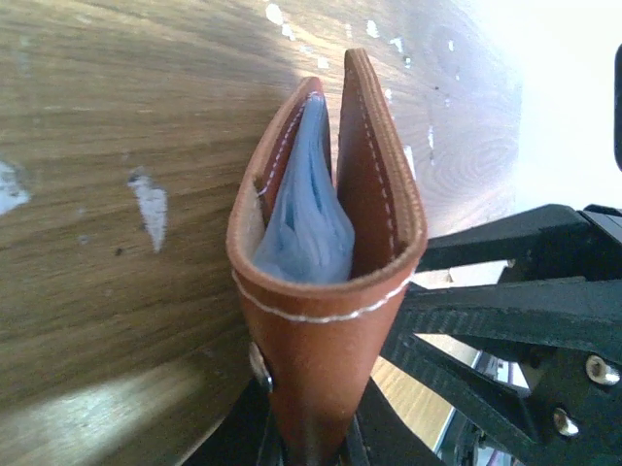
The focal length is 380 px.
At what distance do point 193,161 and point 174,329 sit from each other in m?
0.036

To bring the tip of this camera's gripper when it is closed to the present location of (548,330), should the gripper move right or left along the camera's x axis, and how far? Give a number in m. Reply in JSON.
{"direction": "right", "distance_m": 0.061}

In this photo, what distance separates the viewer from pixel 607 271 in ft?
0.401

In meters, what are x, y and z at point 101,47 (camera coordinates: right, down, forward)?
(-0.035, -0.032, 0.063)

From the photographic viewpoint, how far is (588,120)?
500 mm

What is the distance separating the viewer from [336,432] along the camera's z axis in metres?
0.065

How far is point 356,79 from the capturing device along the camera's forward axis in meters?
0.076

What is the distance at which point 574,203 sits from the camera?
1.742 ft

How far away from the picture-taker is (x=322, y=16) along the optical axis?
4.44 inches

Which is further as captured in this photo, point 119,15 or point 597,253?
point 597,253

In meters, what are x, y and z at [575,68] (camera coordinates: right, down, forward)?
(0.349, -0.221, 0.494)

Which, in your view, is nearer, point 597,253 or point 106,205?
point 106,205

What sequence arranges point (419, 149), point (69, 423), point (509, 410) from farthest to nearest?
point (419, 149) → point (509, 410) → point (69, 423)

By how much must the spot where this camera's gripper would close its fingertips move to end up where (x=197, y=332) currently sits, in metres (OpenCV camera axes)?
(-0.026, -0.013, -0.010)

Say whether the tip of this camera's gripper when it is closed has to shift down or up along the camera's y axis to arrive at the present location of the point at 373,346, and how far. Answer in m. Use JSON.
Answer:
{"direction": "up", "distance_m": 0.019}

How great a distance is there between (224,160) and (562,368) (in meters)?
0.113

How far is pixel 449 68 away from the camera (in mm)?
222

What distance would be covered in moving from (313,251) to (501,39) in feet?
1.247

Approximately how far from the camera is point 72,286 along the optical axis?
0.062 m

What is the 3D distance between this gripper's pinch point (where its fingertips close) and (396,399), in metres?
0.123

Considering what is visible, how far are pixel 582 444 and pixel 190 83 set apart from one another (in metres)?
0.138

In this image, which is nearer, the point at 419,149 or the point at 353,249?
the point at 353,249

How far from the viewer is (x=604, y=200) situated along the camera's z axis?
1.681ft

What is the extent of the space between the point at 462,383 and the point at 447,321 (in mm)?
24

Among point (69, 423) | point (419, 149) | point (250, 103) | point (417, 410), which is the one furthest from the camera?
point (417, 410)

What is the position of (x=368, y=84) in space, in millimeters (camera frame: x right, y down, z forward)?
(11, -29, 72)
